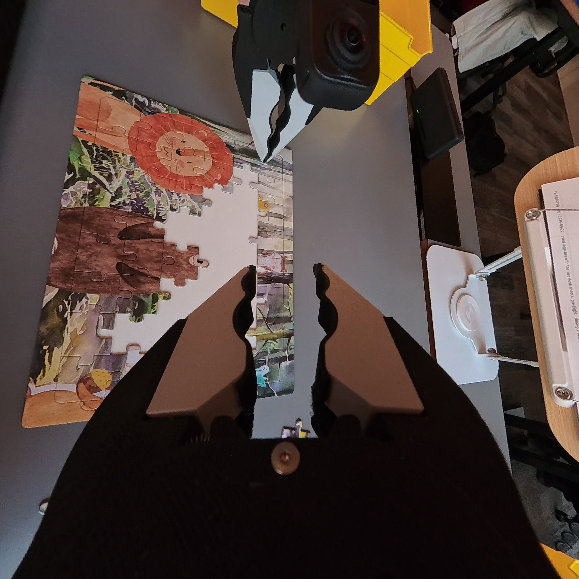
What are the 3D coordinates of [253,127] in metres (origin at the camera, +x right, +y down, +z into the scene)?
(-0.035, -0.158, 0.237)

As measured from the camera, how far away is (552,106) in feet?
10.284

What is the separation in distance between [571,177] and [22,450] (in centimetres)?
56.6

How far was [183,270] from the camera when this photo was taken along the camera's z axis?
0.774ft

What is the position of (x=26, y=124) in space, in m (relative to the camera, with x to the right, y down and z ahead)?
(-0.219, -0.137, 0.202)

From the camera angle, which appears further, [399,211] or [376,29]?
[399,211]

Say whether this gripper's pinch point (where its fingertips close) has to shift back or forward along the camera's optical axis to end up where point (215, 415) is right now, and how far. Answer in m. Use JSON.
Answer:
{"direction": "back", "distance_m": 0.088}

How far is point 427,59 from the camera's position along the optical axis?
51.3 centimetres

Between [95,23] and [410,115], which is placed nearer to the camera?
[95,23]

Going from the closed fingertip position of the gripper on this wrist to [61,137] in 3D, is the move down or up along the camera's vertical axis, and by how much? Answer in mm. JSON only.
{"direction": "up", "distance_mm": 119}

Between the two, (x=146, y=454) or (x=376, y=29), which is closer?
(x=146, y=454)

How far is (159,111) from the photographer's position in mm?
252

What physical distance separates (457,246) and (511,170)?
279.3 centimetres

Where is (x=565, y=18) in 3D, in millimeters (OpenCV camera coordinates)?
(1515, -1489, 1333)

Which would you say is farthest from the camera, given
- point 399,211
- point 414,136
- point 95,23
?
point 414,136

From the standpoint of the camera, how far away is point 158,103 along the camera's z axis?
0.252 meters

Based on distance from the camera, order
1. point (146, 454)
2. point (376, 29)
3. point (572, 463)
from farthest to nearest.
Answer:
1. point (572, 463)
2. point (376, 29)
3. point (146, 454)

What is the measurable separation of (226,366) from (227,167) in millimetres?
262

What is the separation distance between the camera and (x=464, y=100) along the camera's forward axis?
187.8 centimetres

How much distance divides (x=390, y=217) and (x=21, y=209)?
418mm

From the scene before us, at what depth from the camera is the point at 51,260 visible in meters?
0.195

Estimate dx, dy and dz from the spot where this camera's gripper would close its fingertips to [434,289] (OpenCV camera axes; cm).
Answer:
(23.7, 1.4, 24.1)

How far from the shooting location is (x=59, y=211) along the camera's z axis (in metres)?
0.202

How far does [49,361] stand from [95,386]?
3.7cm

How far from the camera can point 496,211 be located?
2068 mm

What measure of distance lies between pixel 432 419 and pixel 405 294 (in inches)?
13.28

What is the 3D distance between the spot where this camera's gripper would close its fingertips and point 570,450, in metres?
0.339
